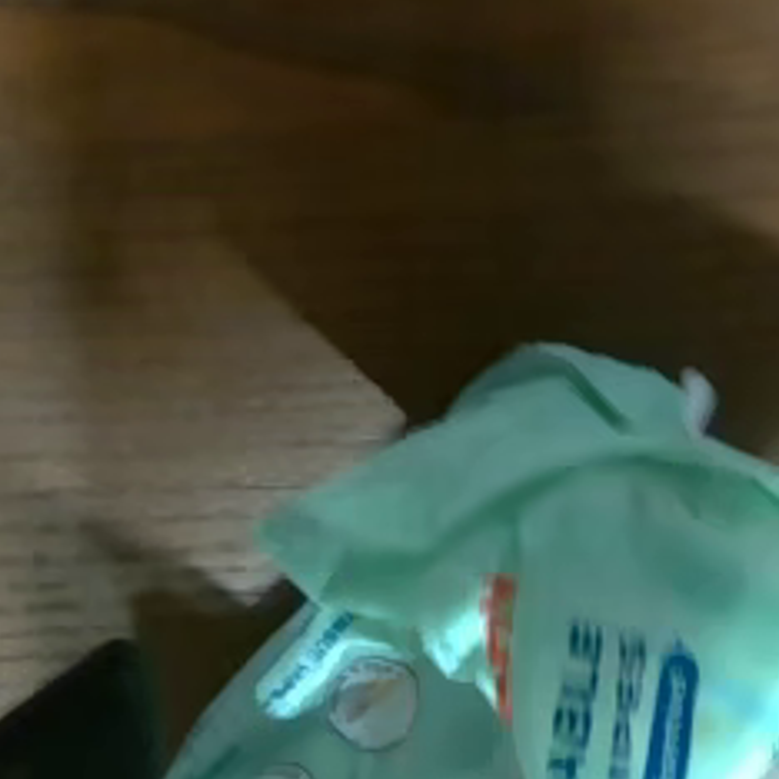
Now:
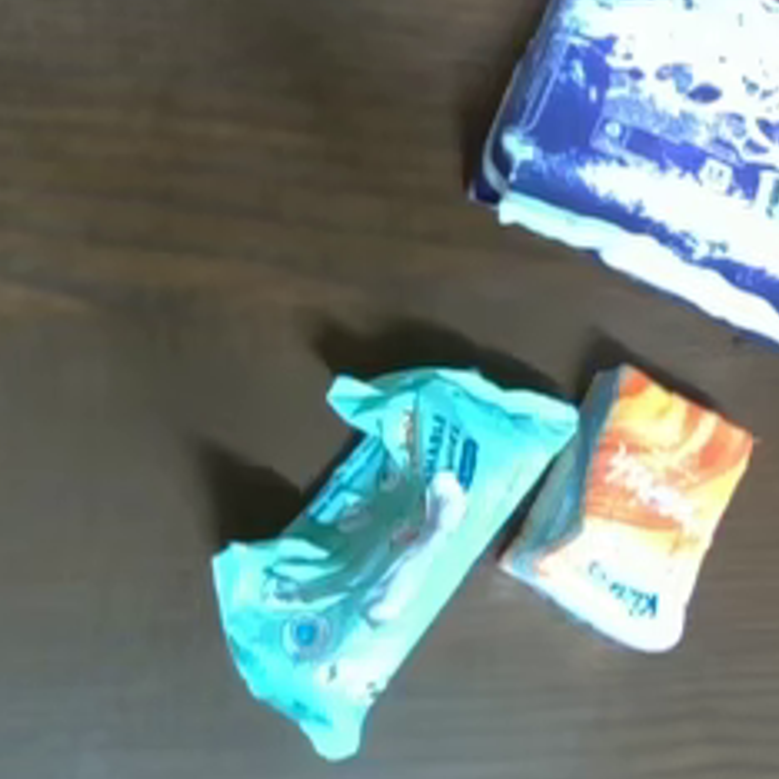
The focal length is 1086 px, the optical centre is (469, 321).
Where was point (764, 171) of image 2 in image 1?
out of view
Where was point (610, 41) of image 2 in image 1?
out of view
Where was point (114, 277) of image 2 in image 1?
out of view
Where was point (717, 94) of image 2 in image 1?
out of view
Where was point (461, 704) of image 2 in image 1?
out of view
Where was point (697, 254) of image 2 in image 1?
out of view
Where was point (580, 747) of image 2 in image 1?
out of view
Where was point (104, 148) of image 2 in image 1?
out of view
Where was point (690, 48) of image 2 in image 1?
out of view
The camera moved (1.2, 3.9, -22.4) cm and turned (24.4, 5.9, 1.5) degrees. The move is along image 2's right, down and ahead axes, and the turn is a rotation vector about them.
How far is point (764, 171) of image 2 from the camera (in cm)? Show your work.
In image 1: out of view, so can't triangulate
Estimated depth ≈ 33.1 cm
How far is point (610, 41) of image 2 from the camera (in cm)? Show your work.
In image 1: out of view, so can't triangulate
Estimated depth ≈ 33.5 cm
